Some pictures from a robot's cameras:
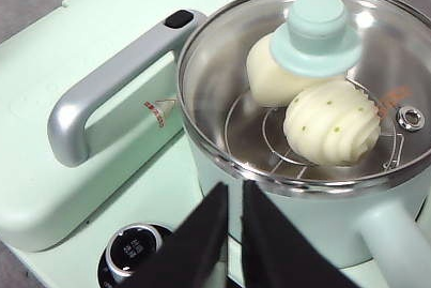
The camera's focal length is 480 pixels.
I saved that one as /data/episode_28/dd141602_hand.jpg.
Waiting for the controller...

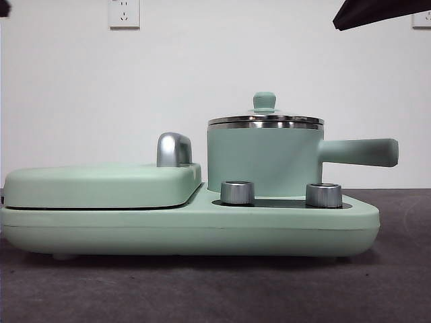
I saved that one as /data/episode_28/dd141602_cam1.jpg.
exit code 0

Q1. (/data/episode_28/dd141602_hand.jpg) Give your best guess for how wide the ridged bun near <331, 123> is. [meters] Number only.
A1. 0.054

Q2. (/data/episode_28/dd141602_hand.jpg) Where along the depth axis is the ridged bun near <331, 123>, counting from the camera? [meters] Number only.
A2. 0.271

